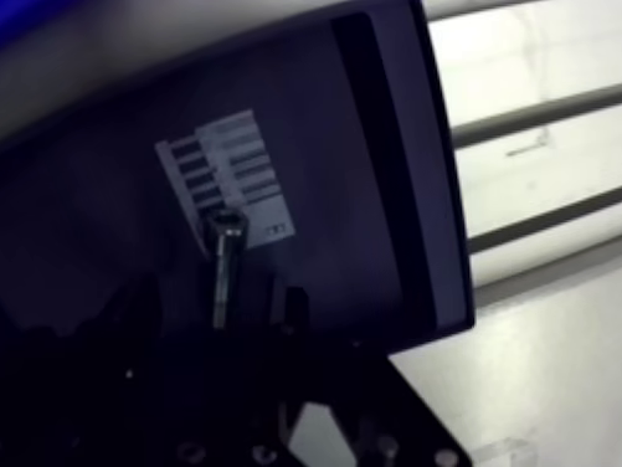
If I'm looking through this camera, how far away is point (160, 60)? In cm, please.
14.7 cm
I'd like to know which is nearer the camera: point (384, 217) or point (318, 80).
point (318, 80)
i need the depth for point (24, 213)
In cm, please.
16.2 cm
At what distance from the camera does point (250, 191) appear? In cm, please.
16.7 cm
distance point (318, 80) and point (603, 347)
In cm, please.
21.0 cm
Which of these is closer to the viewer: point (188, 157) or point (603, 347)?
point (188, 157)
